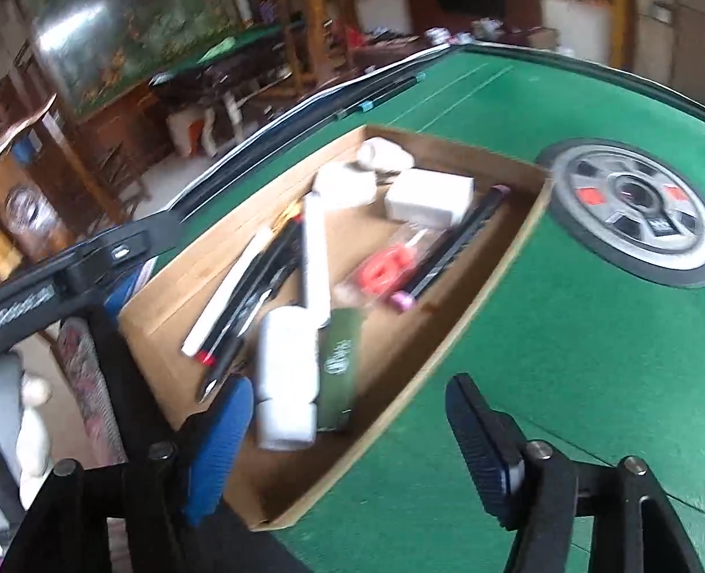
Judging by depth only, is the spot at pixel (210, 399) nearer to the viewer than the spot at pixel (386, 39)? yes
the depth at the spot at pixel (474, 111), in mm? Estimated at 409 mm.
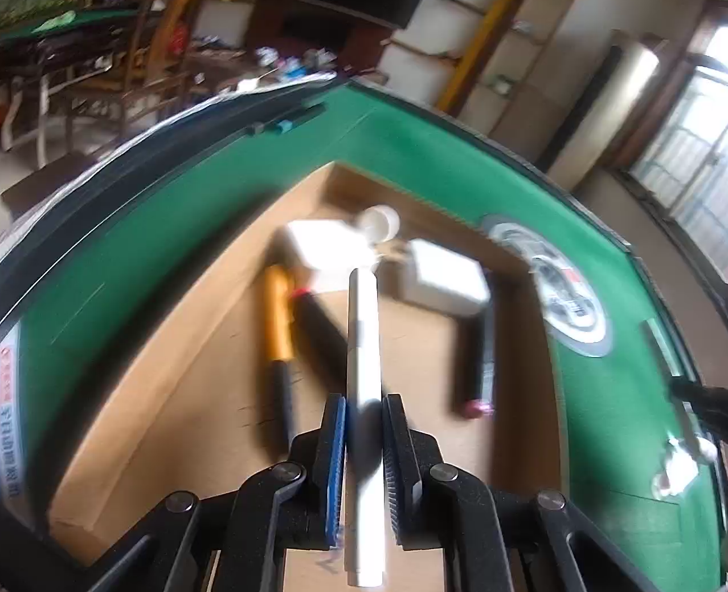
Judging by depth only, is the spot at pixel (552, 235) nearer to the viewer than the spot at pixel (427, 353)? no
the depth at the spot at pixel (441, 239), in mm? Estimated at 294 mm.
